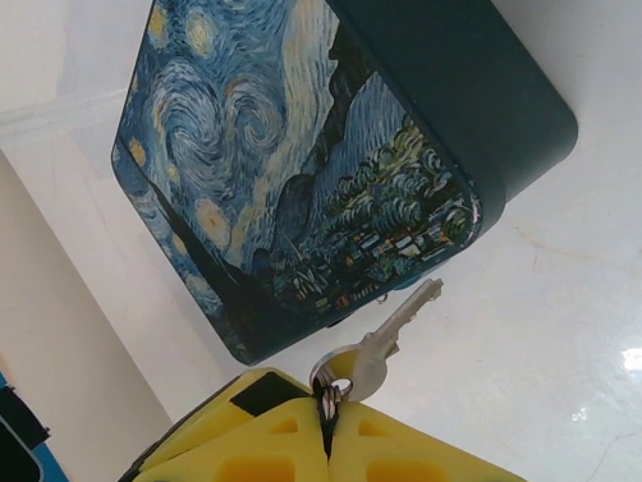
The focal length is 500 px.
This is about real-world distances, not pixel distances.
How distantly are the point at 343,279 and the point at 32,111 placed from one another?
1.661 feet

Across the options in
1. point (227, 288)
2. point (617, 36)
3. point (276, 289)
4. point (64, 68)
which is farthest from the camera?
point (64, 68)

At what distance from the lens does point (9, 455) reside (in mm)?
148

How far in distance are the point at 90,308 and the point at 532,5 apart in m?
0.721

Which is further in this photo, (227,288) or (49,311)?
(49,311)

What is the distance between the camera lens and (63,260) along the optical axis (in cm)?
73.9

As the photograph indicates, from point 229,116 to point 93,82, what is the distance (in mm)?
288

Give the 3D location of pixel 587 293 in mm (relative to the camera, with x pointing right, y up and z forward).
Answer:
(102, -20, 190)

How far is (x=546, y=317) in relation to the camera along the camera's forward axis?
0.207 meters

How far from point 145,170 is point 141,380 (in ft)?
1.880

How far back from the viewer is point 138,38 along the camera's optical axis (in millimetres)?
333

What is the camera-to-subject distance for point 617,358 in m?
0.193

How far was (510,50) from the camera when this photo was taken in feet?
0.531

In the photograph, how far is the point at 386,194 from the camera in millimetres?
140

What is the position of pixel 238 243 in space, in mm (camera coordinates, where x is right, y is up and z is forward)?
(-34, -1, 206)

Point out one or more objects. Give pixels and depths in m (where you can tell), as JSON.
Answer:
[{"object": "box", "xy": [302, 133], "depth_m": 0.153}, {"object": "key", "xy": [389, 330]}]

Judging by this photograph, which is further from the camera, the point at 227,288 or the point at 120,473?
the point at 120,473

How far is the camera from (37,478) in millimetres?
150
